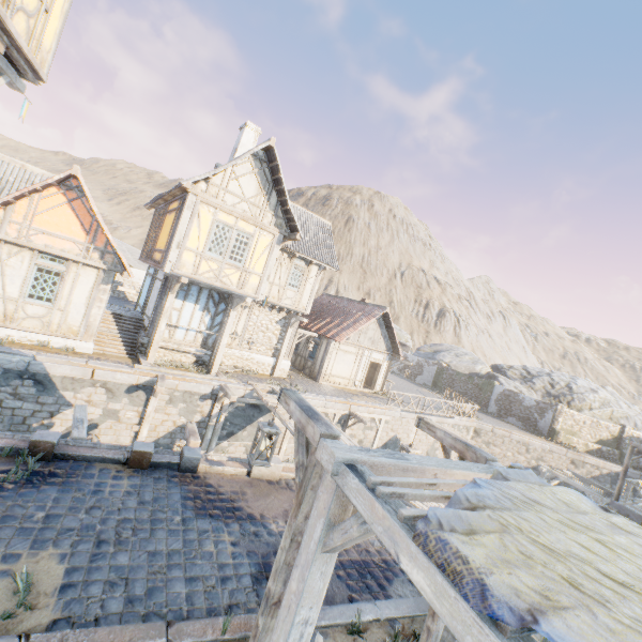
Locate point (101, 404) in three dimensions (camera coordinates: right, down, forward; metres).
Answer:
(-7.84, 2.96, 12.33)

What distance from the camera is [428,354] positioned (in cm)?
4455

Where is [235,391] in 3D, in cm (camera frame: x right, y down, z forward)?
(-370, 301, 1497)

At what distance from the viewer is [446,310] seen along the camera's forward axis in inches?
2812

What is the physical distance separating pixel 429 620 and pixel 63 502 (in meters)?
5.94

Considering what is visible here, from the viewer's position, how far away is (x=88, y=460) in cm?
689

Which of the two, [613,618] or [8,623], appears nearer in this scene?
[613,618]

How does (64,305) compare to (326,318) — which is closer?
(64,305)

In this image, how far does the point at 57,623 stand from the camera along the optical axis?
3939mm

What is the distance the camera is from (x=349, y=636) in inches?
195

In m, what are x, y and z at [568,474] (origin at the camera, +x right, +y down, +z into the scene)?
(14.41, 8.89, 20.09)

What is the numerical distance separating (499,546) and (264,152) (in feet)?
47.6

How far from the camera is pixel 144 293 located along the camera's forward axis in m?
18.2

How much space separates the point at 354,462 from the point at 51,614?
4.02 m

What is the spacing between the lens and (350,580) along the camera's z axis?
6012mm

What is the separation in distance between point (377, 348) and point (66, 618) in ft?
69.8

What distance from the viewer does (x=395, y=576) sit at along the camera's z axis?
6.48 metres

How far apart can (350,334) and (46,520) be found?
1743cm

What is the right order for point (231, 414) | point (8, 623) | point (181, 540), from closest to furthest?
point (8, 623) → point (181, 540) → point (231, 414)

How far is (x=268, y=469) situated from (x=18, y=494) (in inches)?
180

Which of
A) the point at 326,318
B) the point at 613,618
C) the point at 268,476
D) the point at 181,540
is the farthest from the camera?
the point at 326,318

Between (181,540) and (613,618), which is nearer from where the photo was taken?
(613,618)

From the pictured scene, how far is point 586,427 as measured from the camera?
30.0 m
